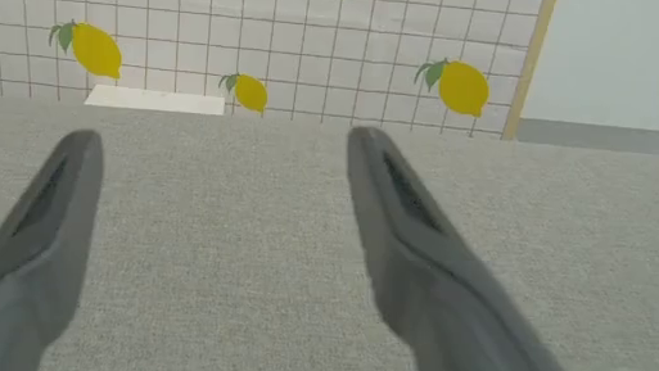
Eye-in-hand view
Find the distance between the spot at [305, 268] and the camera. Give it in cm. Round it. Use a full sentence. The spot at [305, 268] appears at a camera distance of 35 cm.
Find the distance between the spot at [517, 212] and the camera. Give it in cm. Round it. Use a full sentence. The spot at [517, 212] appears at a camera distance of 44 cm.
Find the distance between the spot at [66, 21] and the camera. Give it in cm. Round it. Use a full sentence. The spot at [66, 21] appears at a camera distance of 93 cm.
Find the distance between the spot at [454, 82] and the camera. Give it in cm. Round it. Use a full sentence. The spot at [454, 82] appears at a camera distance of 105 cm.
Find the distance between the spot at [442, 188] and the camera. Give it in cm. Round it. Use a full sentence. The spot at [442, 188] appears at a camera distance of 45 cm.
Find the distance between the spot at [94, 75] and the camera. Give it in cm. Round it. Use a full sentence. The spot at [94, 75] appears at a camera distance of 99 cm.
